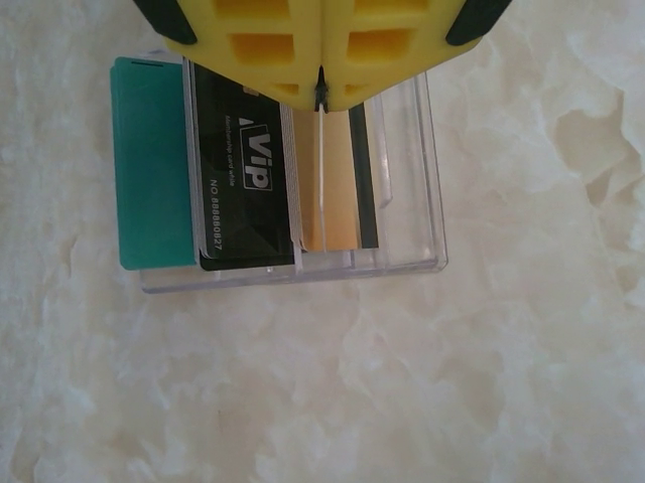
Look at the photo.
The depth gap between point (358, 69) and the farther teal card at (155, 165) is nine centimetres.
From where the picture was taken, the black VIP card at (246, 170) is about sixteen centimetres away.
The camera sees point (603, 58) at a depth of sixteen centimetres.
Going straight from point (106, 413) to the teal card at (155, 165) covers eighteen centimetres.
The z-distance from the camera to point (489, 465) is seventeen centimetres.
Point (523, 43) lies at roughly seventeen centimetres from the camera.
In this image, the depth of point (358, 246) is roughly fifteen centimetres.
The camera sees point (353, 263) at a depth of nineteen centimetres.
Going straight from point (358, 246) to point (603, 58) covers thirteen centimetres.
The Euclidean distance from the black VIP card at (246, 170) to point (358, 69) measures ten centimetres.
